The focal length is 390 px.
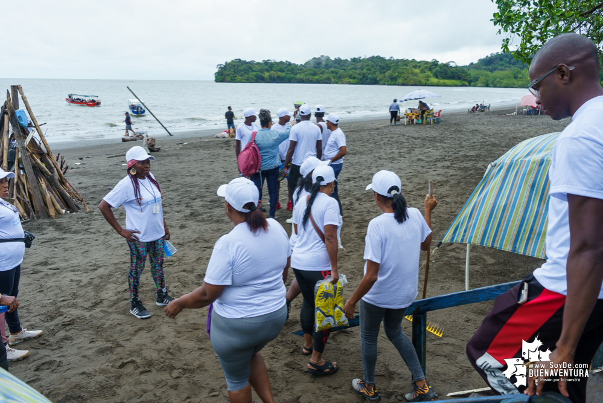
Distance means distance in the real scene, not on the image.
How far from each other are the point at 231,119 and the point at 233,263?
2191cm

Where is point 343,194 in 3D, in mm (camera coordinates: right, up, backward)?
(999, 159, -9398)

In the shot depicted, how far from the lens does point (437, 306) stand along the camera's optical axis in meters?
3.00

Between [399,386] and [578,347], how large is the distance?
212 centimetres

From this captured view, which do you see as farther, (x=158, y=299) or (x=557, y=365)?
(x=158, y=299)

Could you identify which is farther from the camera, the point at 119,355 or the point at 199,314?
the point at 199,314

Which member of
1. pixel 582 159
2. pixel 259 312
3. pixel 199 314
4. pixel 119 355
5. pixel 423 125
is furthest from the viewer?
pixel 423 125

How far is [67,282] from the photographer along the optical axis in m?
5.68

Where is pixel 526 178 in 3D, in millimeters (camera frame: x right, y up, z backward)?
(2045, 208, -3559)

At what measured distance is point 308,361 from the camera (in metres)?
3.89

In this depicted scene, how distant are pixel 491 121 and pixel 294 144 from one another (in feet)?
73.2

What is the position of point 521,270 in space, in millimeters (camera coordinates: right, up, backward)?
(3014, -944, -5375)

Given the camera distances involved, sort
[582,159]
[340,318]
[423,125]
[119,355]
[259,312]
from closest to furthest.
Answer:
[582,159], [259,312], [340,318], [119,355], [423,125]

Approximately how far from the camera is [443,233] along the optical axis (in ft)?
21.6

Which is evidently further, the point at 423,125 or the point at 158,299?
the point at 423,125

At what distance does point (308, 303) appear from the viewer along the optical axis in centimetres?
371

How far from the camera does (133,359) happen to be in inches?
157

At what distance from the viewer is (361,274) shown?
5547 millimetres

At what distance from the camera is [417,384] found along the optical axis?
3.19m

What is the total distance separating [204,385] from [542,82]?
3.48 metres

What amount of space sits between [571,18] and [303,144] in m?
4.32

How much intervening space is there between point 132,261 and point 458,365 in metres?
3.72

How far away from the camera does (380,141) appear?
1742 centimetres
